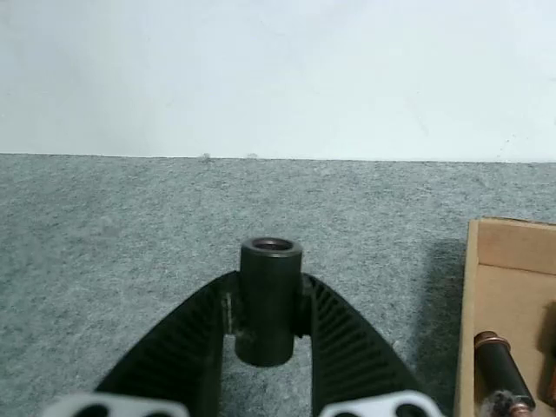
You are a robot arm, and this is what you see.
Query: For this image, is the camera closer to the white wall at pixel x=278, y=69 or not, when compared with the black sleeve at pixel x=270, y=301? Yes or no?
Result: No
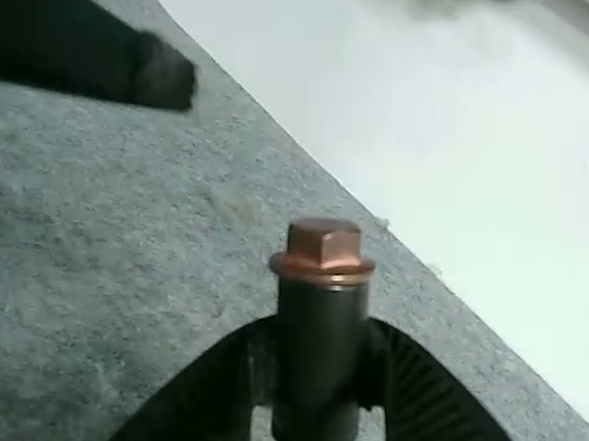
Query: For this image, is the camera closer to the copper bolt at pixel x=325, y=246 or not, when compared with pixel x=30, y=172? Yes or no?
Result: Yes
